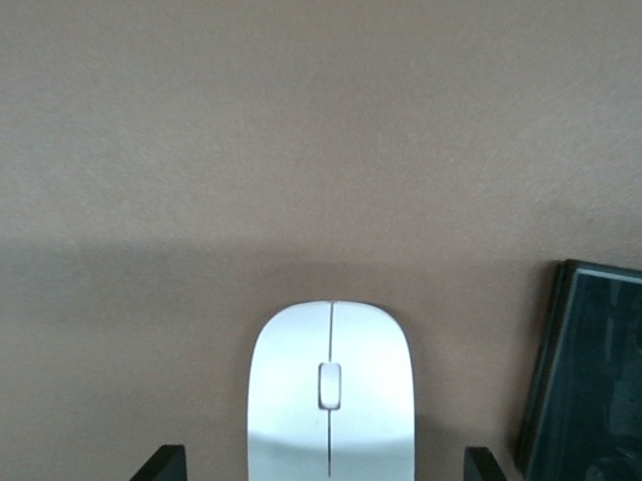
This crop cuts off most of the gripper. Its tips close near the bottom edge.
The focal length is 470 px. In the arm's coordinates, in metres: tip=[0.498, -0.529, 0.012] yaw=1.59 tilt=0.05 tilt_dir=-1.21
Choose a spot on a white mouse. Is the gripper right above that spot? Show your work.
White mouse: pixel (331, 440)
Spot straight below the gripper: (325, 477)
Error right in the picture ≈ 0.003 m
Error up in the picture ≈ 0.016 m
Picture right, in the arm's axes = (cos(yaw), sin(yaw)) = (cos(1.59), sin(1.59)) = (-0.019, 1.000)
Picture up, in the arm's axes = (-sin(yaw), cos(yaw)) = (-1.000, -0.019)
Move = error right × picture right + error up × picture up = 0.003 × (-0.019, 1.000) + 0.016 × (-1.000, -0.019) = (-0.016, 0.003) m
Goal = tip + move = (0.498, -0.529) + (-0.016, 0.003) = (0.482, -0.526) m
Length of the move = √((-0.016)² + 0.003²) = 0.016 m
Lined up (within 0.02 m)? 0.016 < 0.02, so yes
